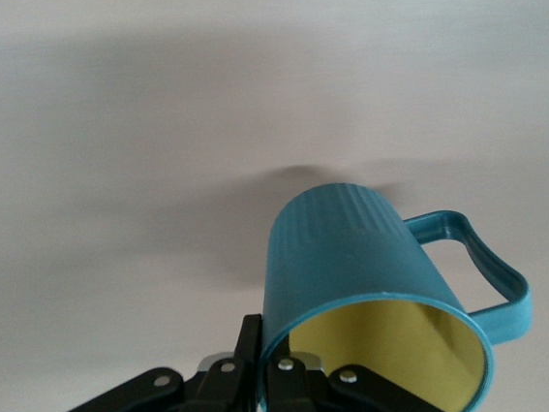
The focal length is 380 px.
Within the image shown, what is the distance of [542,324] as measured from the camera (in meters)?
0.297

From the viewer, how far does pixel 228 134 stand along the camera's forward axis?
0.766 ft

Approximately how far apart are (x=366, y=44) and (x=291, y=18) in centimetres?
4.5

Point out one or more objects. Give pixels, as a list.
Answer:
- cup (372,303)

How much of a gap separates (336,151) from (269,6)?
93 mm

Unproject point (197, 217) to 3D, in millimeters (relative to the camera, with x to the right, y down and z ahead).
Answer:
(-53, 8, 258)

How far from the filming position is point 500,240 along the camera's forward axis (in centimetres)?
26.4

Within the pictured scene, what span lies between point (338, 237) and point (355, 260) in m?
0.018

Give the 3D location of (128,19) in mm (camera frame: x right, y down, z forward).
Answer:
(-81, -103, 207)

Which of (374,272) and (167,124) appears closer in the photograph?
(374,272)

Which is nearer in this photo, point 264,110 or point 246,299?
point 264,110

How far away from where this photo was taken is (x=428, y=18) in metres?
0.204

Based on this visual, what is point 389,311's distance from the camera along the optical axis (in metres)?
0.205

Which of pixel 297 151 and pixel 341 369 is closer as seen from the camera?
pixel 341 369

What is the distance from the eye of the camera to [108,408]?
100mm

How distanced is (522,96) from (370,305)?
6.23 inches

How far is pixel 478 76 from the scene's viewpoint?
0.709ft

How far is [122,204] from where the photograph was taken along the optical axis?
10.02 inches
